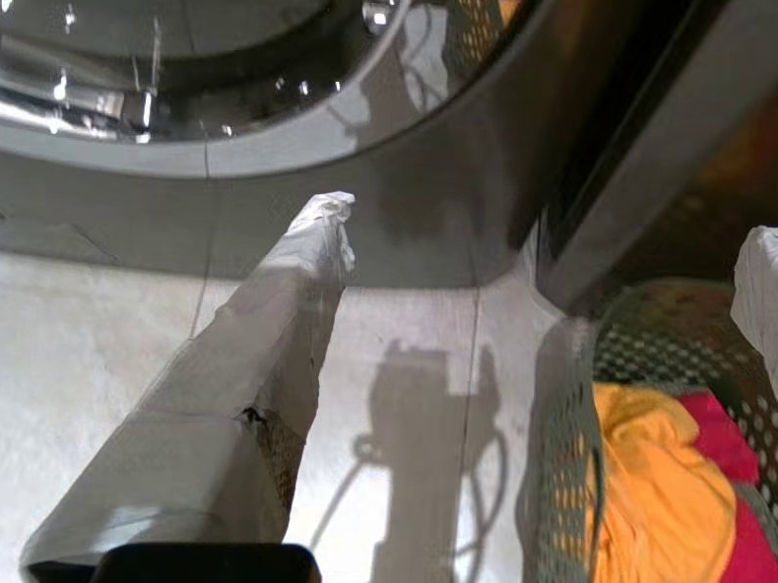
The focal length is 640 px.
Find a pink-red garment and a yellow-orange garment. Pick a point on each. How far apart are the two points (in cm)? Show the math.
Pink-red garment: pixel (720, 443), depth ≈ 66.3 cm
Yellow-orange garment: pixel (668, 530), depth ≈ 58.6 cm
Offset in the image plane ≈ 9.7 cm
Depth offset = 66.3 − 58.6 = 7.7 cm
Total distance = √(offset in the image plane² + depth offset²) = √(9.7² + 7.7²) = 12.4 cm
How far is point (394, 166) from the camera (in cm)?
49.6
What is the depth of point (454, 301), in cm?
80.6
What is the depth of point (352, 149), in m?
0.47
